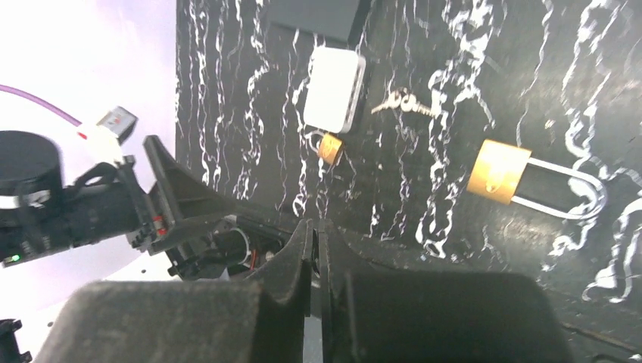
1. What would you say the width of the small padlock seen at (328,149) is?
3.7 cm
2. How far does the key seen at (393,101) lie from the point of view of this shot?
41.0 cm
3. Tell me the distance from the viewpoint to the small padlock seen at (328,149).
46.3 cm
